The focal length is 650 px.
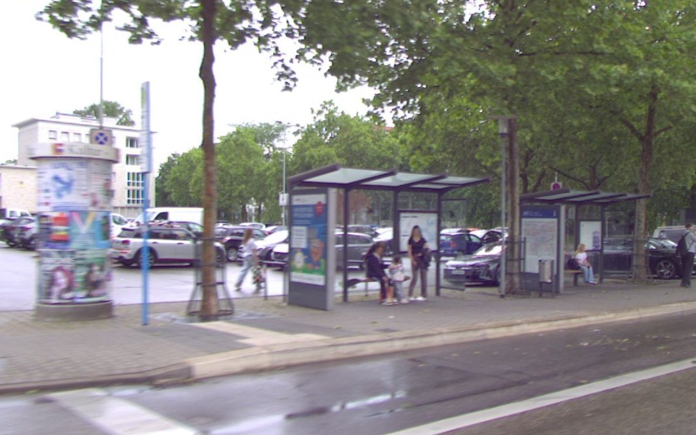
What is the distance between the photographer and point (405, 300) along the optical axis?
1450cm

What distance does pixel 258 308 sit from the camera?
12.6 metres

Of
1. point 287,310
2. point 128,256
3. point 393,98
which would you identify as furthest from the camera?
point 128,256

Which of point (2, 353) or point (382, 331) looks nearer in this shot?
point (2, 353)

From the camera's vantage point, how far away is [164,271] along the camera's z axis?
2159cm

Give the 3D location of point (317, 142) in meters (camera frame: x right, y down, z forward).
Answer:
(-3.48, -8.23, 73.75)

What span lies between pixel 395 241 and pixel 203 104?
19.4 feet

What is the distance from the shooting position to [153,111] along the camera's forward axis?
1018 cm

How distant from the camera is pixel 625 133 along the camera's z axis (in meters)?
22.5

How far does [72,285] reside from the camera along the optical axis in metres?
10.8

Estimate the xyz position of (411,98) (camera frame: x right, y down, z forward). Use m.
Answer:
(1.59, -2.85, 16.27)

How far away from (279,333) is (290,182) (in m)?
5.29

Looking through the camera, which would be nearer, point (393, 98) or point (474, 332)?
point (474, 332)

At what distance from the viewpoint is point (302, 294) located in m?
13.2

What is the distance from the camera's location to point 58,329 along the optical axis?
31.1ft

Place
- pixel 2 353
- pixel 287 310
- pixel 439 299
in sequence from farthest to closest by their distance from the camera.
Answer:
pixel 439 299 → pixel 287 310 → pixel 2 353

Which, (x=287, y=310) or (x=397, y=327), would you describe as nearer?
(x=397, y=327)

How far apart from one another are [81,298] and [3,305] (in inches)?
118

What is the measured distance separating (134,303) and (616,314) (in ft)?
32.6

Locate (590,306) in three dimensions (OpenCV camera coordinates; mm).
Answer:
(4964, 1736, 13216)

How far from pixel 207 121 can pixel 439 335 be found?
17.9 ft

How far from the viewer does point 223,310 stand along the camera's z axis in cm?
1206

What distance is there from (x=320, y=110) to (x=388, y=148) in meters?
8.94
